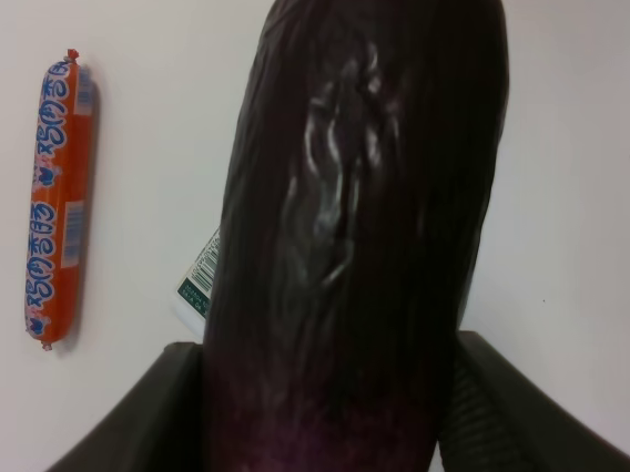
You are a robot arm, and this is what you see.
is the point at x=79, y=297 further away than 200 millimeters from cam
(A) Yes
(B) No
A

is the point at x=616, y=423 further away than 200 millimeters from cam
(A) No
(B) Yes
B

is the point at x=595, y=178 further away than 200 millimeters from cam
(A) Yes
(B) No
A

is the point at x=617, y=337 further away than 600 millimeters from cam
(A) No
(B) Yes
A

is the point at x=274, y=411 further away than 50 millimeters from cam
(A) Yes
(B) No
A

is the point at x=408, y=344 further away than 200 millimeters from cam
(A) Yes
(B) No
B

